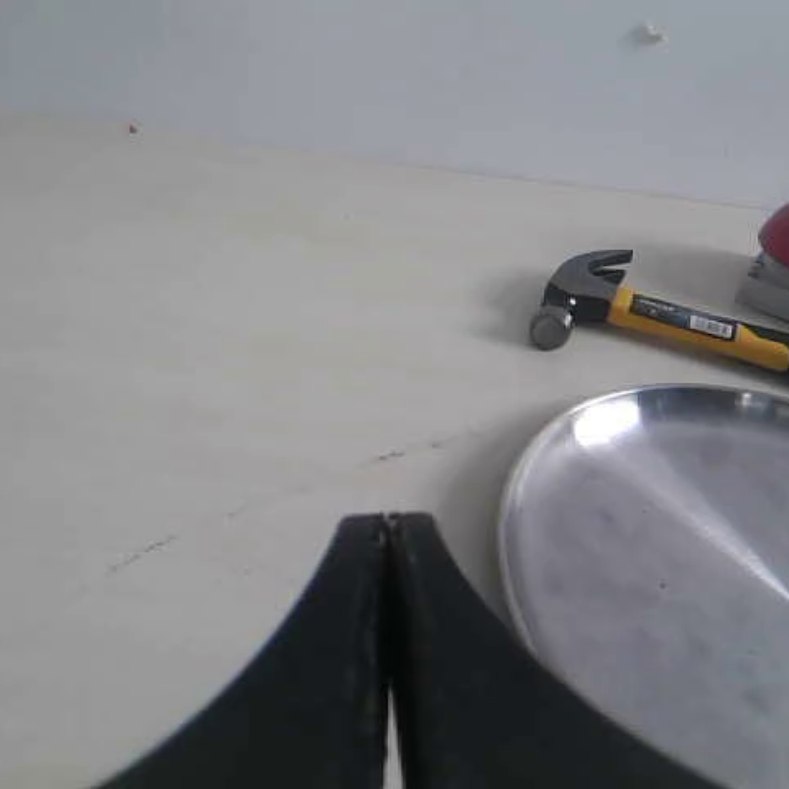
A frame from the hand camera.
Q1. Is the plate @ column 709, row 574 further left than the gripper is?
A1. No.

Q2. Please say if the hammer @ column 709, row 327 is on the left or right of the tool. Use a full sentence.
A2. To center on the hammer @ column 709, row 327, the arm must translate right.

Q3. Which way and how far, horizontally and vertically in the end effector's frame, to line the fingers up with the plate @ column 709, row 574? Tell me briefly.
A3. Shift 14.0 cm right and 13.6 cm down.

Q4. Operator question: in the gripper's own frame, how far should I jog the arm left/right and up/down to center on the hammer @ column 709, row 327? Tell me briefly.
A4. It's 19.5 cm right and 8.0 cm down.

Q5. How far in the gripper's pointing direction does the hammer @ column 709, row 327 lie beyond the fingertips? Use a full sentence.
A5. The remaining forward travel before the fingers are even with the hammer @ column 709, row 327 is 35.7 cm.

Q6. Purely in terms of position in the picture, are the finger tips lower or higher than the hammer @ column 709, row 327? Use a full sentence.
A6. The finger tips are lower in the picture.

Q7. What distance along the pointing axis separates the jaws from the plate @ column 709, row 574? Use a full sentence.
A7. Measured along the approach axis, the fingertips are short of the plate @ column 709, row 574 by 19.2 cm.

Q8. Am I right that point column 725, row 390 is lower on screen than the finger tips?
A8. No.

